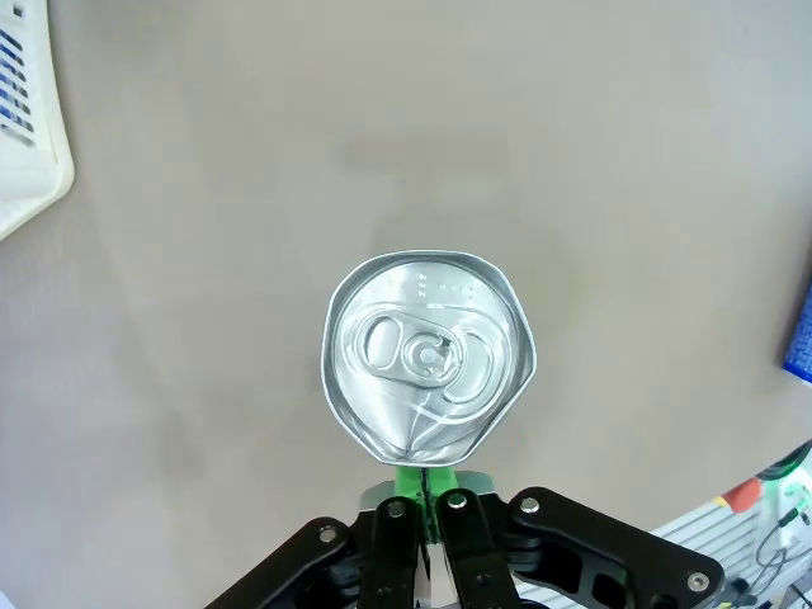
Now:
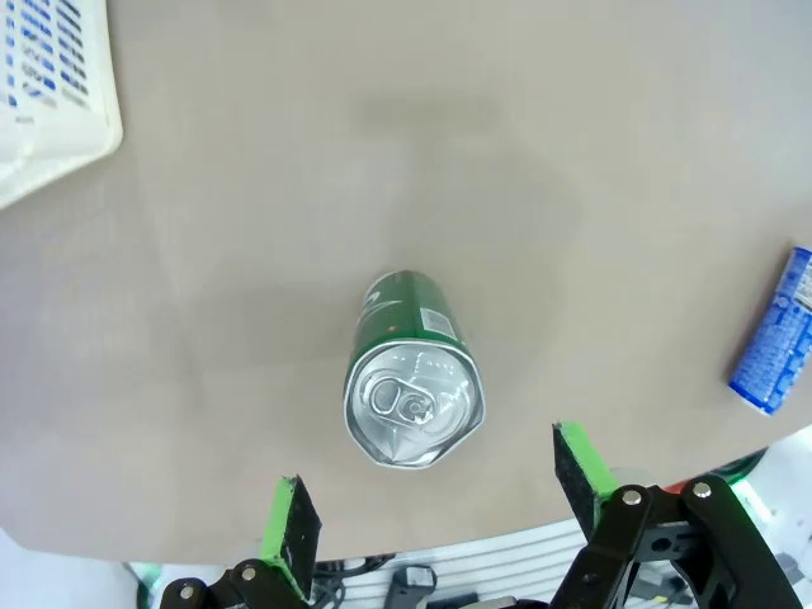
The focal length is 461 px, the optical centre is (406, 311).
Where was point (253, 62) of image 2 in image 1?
[207, 75]
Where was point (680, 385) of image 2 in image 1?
[733, 377]
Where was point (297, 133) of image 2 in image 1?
[263, 146]
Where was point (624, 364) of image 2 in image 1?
[671, 364]
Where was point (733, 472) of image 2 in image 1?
[789, 462]
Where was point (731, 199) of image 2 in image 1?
[757, 160]
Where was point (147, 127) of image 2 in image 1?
[102, 163]
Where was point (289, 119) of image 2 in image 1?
[253, 131]
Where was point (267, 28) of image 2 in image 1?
[218, 36]
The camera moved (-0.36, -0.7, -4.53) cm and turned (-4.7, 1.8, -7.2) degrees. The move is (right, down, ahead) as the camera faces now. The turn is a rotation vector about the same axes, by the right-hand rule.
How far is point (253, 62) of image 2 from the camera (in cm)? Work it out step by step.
Match in image 1: (207, 75)
Lens distortion: too large to triangulate
Estimated depth ≈ 24.3 cm
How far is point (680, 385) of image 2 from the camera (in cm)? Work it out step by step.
Match in image 1: (733, 377)
Lens distortion: too large to triangulate
Estimated depth ≈ 32.2 cm
